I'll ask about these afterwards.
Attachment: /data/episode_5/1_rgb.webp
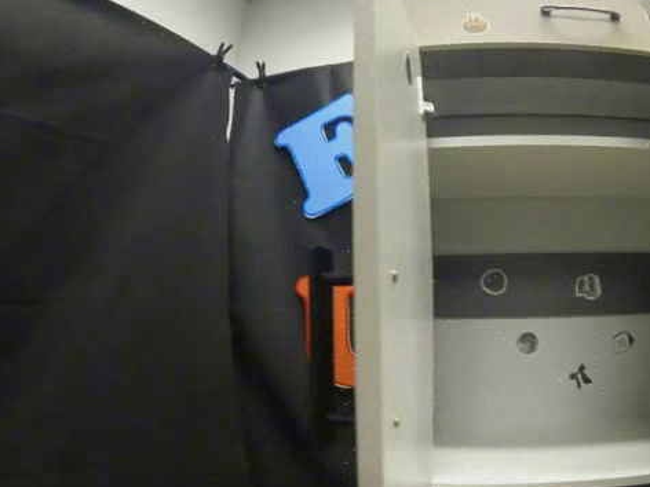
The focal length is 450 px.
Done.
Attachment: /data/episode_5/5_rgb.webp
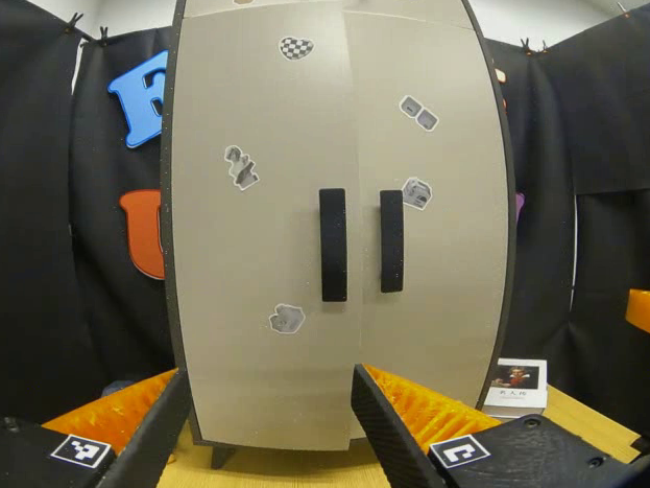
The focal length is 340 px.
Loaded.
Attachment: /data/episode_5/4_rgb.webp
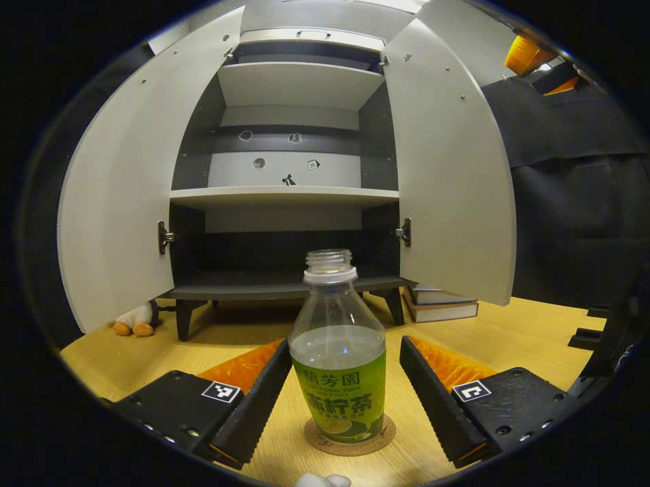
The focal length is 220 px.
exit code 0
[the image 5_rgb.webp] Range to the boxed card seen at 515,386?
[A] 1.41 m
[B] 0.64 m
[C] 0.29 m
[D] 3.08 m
B
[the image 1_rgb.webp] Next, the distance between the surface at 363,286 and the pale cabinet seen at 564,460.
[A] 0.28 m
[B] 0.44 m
B
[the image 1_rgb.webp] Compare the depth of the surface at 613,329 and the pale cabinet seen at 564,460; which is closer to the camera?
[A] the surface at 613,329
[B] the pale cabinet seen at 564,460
B
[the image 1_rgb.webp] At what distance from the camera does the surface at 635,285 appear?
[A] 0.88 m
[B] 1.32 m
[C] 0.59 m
C
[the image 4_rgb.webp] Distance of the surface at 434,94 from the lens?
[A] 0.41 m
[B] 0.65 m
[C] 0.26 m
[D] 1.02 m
C
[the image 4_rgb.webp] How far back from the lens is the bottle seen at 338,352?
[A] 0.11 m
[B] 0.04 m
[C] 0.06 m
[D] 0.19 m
A
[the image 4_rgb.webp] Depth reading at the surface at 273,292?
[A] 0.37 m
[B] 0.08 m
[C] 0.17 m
A
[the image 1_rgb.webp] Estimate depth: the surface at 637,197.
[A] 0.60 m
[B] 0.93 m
A
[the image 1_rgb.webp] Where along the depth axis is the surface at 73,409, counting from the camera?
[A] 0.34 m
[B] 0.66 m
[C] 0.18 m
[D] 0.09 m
B
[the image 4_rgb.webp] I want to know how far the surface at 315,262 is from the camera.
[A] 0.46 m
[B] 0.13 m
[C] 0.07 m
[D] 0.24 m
B
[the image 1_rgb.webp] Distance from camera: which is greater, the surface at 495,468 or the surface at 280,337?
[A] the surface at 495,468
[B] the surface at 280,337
B
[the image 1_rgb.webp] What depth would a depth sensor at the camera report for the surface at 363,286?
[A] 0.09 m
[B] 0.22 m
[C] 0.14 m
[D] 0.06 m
B
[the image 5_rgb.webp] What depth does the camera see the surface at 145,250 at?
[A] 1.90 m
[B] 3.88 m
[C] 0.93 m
C
